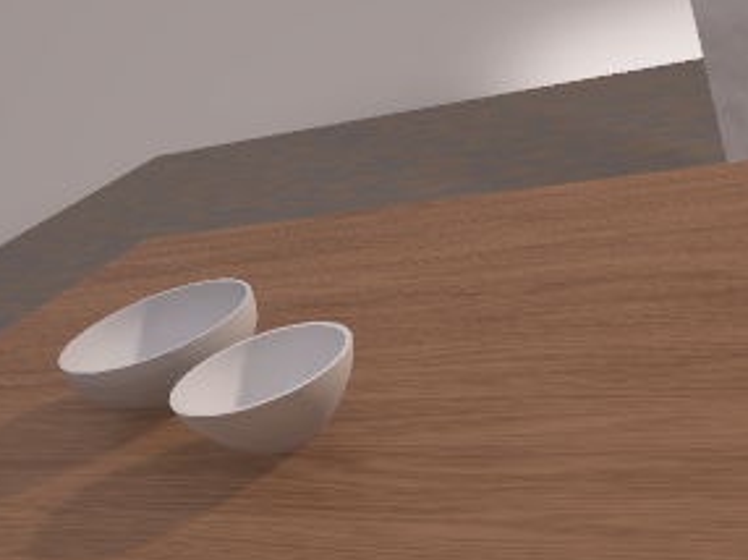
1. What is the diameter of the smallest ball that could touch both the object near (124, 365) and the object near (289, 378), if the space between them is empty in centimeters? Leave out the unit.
2.9
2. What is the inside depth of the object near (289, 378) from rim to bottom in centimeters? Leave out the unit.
3.4
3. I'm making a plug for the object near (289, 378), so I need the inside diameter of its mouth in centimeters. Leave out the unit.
8.6
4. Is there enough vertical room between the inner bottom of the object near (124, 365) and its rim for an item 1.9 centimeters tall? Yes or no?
Yes
